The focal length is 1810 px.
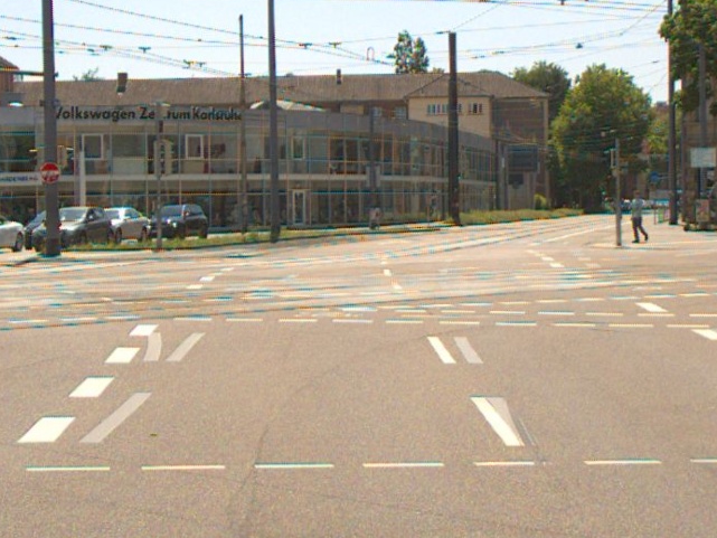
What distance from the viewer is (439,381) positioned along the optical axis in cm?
1646

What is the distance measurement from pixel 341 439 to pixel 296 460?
112cm

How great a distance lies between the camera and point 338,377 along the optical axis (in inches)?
653

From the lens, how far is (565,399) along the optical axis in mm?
15089

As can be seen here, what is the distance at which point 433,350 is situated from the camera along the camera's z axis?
19.4m

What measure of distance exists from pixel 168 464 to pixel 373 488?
1562mm

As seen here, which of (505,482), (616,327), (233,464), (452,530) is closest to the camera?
(452,530)

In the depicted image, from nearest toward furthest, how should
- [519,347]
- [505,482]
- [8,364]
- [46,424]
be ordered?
[505,482] < [46,424] < [8,364] < [519,347]

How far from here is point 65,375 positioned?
16.8 meters

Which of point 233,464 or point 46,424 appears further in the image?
point 46,424

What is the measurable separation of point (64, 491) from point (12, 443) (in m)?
2.26

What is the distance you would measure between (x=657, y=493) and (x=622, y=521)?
0.93 metres

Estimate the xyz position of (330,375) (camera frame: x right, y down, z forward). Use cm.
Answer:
(-27, 94, 1698)

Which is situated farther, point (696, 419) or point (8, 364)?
point (8, 364)

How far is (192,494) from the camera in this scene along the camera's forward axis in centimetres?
1003

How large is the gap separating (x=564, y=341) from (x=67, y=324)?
6.31 meters

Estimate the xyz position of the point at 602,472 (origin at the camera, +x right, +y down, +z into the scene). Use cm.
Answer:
(147, 117, 1101)

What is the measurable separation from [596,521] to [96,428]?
480 centimetres

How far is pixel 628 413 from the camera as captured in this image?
1413cm

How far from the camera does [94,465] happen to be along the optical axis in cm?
1120

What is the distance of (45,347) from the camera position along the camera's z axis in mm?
19465

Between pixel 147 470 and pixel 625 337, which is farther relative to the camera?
pixel 625 337

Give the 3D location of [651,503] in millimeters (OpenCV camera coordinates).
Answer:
(1579, 1205, 9875)
